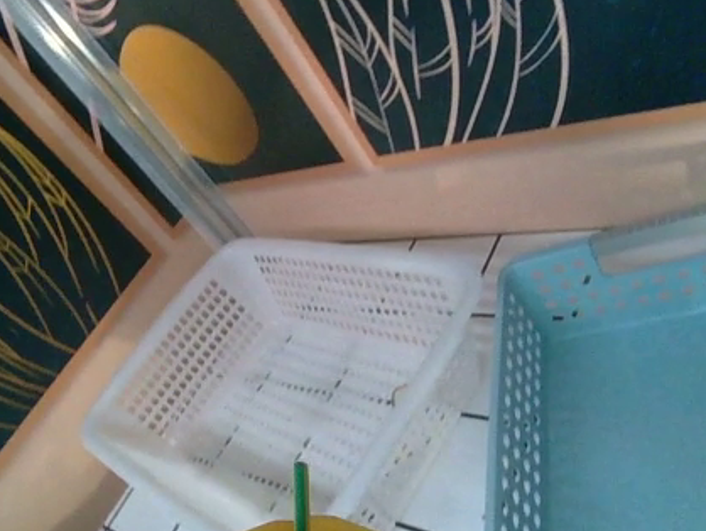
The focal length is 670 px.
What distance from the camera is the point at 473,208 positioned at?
65.3cm

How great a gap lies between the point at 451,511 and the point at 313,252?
0.261 metres

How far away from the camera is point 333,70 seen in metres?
0.599

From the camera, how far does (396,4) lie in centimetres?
52.0

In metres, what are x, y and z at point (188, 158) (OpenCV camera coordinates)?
(-0.200, -0.130, 0.803)

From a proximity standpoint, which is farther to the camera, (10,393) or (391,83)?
(10,393)

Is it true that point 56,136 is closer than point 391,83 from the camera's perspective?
No

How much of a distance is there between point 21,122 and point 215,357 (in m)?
0.324

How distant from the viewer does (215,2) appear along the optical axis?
1.956 ft

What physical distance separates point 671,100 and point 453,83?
157 mm

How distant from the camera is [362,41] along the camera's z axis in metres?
0.562

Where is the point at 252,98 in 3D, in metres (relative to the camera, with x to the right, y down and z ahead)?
(-0.102, -0.166, 0.674)

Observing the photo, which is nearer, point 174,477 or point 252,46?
point 174,477

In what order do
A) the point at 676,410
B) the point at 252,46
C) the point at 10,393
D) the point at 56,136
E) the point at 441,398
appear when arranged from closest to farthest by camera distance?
the point at 676,410 < the point at 441,398 < the point at 252,46 < the point at 10,393 < the point at 56,136

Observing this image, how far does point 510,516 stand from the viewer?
384 millimetres

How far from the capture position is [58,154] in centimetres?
71.5

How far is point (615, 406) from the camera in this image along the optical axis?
0.470 metres

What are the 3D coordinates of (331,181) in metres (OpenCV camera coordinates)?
(-0.024, -0.088, 0.720)

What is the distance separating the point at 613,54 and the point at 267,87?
12.30 inches

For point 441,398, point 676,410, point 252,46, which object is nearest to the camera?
point 676,410

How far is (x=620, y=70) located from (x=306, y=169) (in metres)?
0.336

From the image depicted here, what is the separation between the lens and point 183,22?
2.082ft

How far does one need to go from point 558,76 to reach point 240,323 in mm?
401
